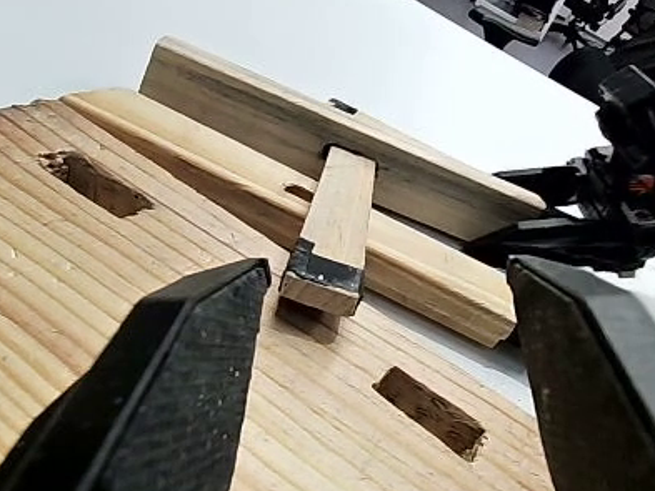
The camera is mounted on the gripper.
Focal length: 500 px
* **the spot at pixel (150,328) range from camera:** 3in.
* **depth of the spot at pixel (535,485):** 6in.
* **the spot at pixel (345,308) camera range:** 7in.
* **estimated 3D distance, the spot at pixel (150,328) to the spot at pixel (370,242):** 6in.
